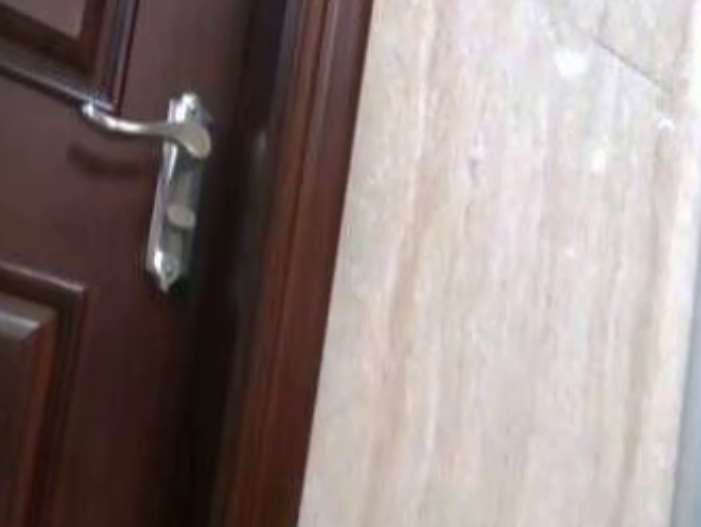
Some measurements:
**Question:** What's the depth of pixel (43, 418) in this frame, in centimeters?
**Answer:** approx. 57.7 centimeters

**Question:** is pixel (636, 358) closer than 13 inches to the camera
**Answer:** no

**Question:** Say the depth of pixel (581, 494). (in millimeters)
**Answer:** approx. 745 millimeters

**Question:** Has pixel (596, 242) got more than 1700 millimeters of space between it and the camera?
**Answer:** no

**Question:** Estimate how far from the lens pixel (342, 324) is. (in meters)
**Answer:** approx. 0.620 meters

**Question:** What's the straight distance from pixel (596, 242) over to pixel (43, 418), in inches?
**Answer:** approx. 23.3 inches

